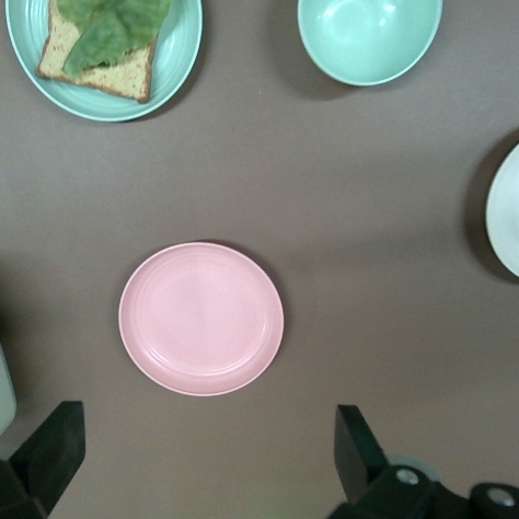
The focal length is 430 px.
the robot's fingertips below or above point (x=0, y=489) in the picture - Above.
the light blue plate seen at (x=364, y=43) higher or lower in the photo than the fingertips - Higher.
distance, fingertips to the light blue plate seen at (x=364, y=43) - 43.4 centimeters.
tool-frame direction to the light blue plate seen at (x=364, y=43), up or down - Up.
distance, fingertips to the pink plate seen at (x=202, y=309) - 36.2 centimeters.
